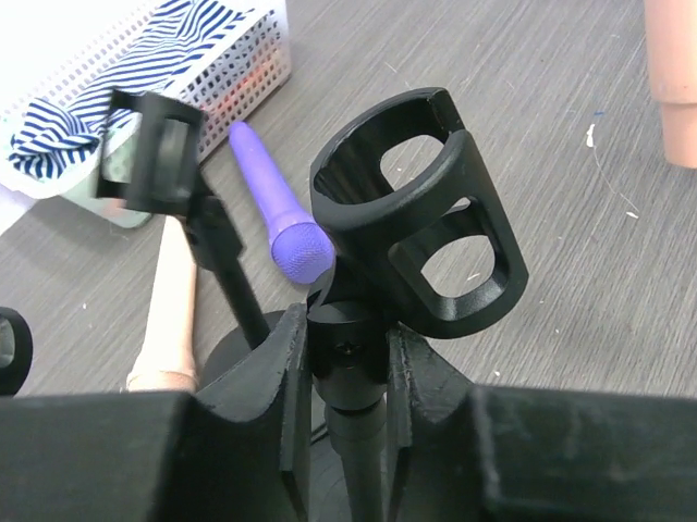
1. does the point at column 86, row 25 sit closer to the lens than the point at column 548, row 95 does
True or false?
False.
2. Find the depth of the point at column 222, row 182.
19.7 in.
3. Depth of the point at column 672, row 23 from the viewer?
4.8 in.
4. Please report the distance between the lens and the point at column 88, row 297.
18.0 in.
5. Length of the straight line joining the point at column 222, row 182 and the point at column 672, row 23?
17.2 in.
